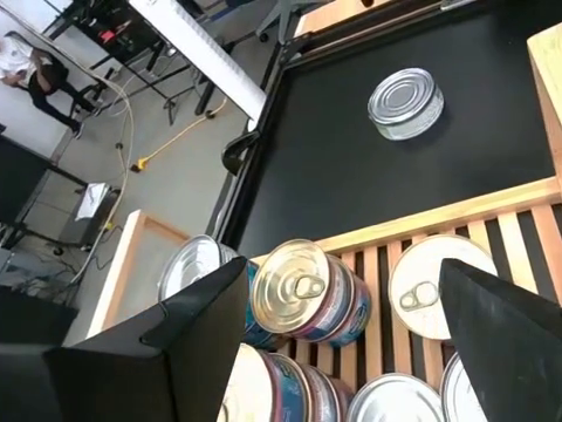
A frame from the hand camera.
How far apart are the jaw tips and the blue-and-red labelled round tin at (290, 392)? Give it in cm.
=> 18 cm
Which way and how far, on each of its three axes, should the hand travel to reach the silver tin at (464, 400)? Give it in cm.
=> right: 9 cm, then down: 13 cm, then forward: 8 cm
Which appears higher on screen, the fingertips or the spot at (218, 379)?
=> the fingertips
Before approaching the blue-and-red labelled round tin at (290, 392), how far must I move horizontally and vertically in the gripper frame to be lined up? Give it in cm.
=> left: 2 cm, then down: 14 cm
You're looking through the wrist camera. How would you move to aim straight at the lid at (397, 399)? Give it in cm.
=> right: 5 cm, then down: 15 cm
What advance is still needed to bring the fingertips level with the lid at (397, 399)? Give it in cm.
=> 11 cm
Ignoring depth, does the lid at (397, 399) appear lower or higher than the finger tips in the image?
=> lower
